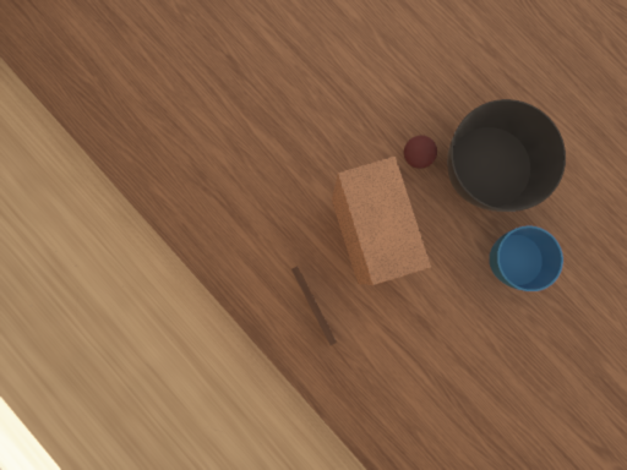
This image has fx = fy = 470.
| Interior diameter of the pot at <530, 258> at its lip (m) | 0.100 meters |
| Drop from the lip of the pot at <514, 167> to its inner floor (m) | 0.080 meters |
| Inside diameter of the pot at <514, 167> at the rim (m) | 0.177 meters |
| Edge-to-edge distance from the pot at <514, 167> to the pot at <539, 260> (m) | 0.028 meters |
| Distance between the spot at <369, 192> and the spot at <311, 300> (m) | 0.248 meters |
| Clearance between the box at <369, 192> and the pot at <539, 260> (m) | 0.146 meters |
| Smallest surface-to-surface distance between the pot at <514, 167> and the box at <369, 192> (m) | 0.112 meters |
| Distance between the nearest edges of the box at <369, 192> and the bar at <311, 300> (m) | 0.078 meters |
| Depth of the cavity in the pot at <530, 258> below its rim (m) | 0.051 meters |
